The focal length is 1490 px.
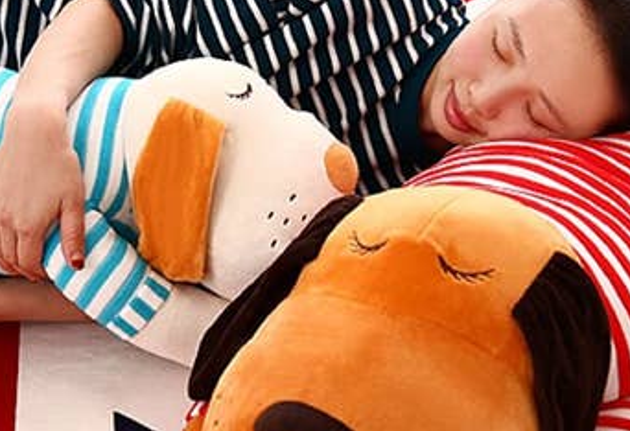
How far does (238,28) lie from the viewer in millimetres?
1145

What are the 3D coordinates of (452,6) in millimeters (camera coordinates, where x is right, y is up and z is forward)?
(113, 172, 1234)

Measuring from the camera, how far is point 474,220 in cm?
82

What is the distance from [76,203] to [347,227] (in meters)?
0.25

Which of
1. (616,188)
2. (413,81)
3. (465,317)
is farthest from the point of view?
(413,81)

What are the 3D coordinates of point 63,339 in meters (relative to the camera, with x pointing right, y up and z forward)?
(-0.19, -0.10, 1.13)

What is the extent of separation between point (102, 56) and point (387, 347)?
1.49 feet

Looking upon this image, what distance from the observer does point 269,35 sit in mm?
1152

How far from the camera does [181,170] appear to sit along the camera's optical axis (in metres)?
0.98

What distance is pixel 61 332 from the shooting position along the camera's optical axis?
3.73ft

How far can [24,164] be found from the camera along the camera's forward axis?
1005 millimetres

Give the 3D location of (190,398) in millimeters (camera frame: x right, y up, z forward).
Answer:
(-81, -120, 970)

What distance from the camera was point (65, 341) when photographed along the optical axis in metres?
1.13

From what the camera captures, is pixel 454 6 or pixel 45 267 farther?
pixel 454 6

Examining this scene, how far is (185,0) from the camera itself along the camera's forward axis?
117cm

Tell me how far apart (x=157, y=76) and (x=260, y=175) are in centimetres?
11

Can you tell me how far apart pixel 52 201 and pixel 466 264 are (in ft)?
1.09

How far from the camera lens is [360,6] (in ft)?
3.81

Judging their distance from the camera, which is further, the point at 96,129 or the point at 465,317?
the point at 96,129

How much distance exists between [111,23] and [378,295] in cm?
46

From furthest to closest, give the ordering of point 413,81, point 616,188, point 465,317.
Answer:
point 413,81 > point 616,188 > point 465,317

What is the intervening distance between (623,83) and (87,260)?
1.27ft
